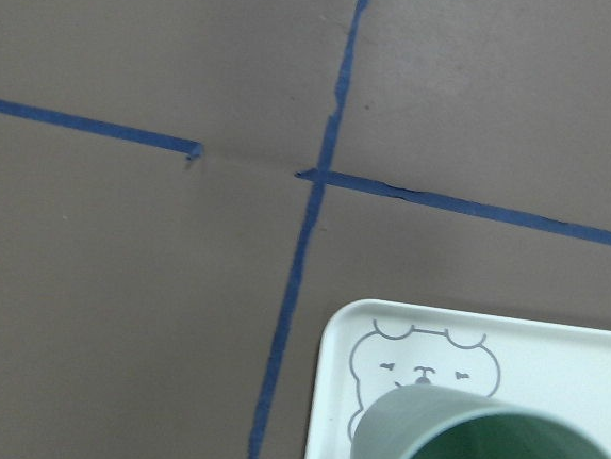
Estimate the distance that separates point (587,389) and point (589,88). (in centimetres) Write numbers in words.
twenty-two centimetres

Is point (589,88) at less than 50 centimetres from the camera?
yep

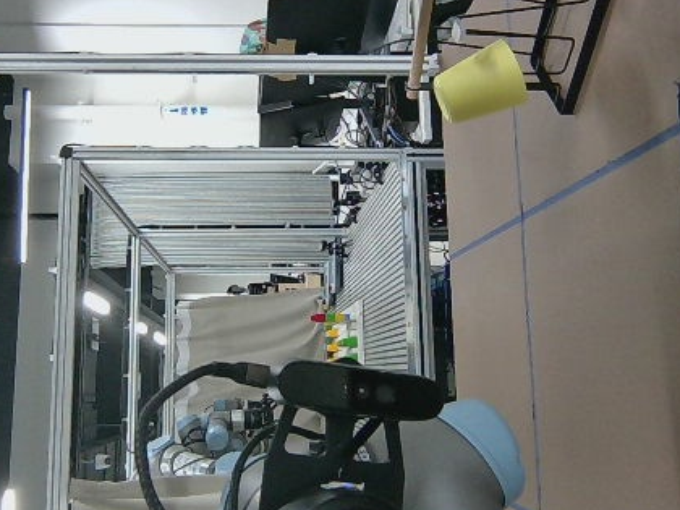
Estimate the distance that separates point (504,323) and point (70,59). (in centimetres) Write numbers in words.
ninety-two centimetres

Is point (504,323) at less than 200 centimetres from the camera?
yep

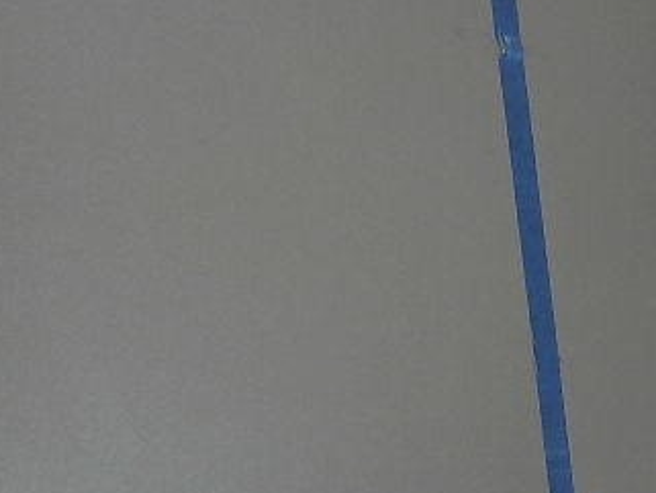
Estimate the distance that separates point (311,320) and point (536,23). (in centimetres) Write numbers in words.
fifteen centimetres

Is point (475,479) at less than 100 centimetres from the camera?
yep

